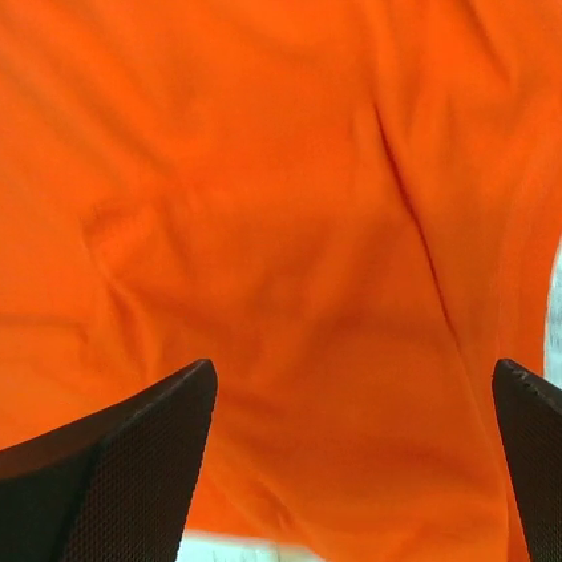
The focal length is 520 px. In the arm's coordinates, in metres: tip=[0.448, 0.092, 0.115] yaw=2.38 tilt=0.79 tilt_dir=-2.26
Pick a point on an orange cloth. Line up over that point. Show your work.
Orange cloth: at (306, 184)
Going straight down, the gripper lands at: (370, 327)
Gap right in the image: about -0.030 m
Gap up in the image: about 0.066 m
Image right, in the arm's axes = (cos(yaw), sin(yaw)) = (cos(2.38), sin(2.38)) = (-0.724, 0.690)
Image up, in the arm's axes = (-sin(yaw), cos(yaw)) = (-0.690, -0.724)
Move = gap right * image right + gap up * image up = -0.030 * (-0.724, 0.690) + 0.066 * (-0.690, -0.724) = (-0.024, -0.068) m
New position = tip + move = (0.448, 0.092) + (-0.024, -0.068) = (0.424, 0.024) m
Length of the move = sqrt((-0.024)^2 + (-0.068)^2) = 0.072 m
Lined up before the move (within 0.02 m)? 0.072 >= 0.02, so no
